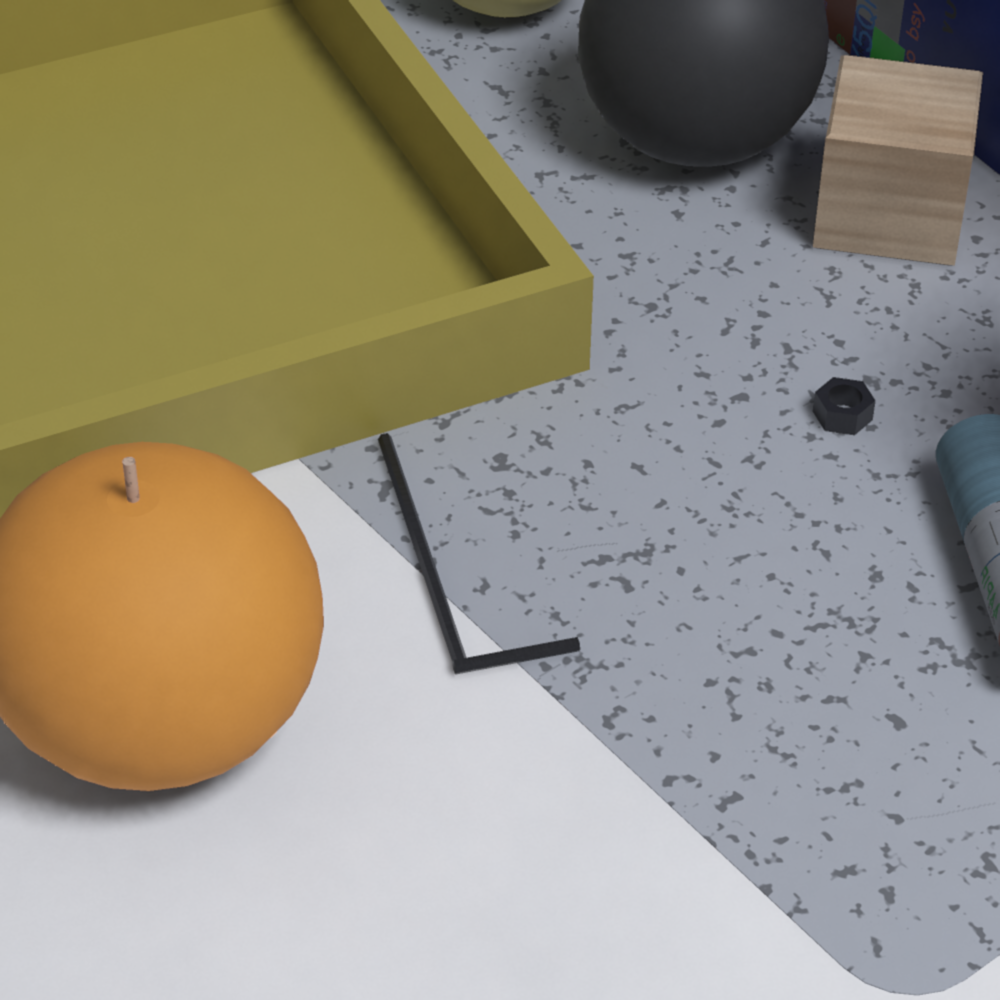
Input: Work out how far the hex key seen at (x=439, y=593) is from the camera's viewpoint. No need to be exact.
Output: About 23in.
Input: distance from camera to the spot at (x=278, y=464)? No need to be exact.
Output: About 25in.
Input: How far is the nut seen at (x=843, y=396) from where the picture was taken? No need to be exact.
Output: About 25in.
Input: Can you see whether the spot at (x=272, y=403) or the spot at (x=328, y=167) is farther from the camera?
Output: The spot at (x=328, y=167).
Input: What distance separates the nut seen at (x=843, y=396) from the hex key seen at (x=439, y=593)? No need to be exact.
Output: About 5in.
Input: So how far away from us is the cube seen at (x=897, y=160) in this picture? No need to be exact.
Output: About 26in.
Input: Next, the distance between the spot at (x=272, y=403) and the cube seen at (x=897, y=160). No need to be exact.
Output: About 7in.
